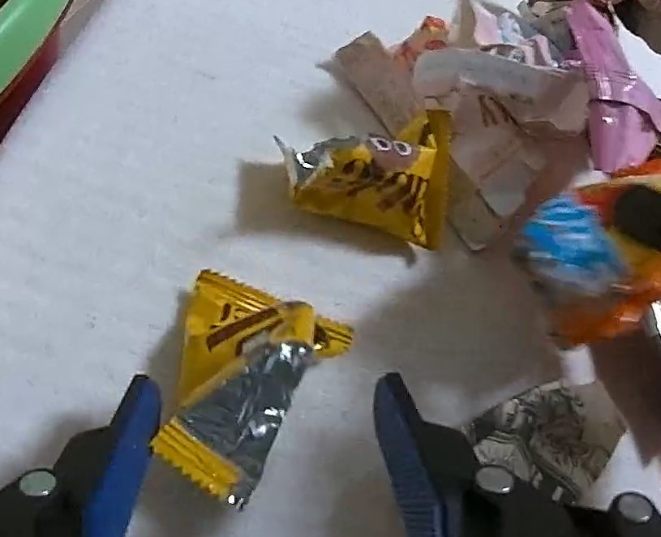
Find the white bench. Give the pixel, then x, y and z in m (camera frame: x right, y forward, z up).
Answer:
(144, 92), at (-0.074, 0.184, 0.072)

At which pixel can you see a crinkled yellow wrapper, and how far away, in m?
(246, 375), 0.123 m

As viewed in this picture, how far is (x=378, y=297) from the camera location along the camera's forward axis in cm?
18.5

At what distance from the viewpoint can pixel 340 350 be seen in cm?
16.9

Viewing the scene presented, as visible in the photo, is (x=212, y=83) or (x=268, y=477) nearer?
(x=268, y=477)

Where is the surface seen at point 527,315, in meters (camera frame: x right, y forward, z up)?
(0.088, 0.208, -0.020)

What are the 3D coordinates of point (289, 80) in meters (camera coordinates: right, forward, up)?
(-0.017, 0.212, 0.084)

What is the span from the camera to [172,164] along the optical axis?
176 mm

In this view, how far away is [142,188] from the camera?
0.17 metres

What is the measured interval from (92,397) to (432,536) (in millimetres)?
111

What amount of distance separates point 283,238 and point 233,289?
0.04 meters

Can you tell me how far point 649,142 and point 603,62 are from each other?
0.04 metres

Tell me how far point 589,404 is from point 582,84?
0.381 feet

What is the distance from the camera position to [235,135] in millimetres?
191

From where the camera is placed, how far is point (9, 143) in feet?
0.51

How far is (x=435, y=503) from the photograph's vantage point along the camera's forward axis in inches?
3.00

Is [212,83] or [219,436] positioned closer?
[219,436]

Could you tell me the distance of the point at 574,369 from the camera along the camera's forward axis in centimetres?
20.8

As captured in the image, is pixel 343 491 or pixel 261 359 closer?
pixel 261 359
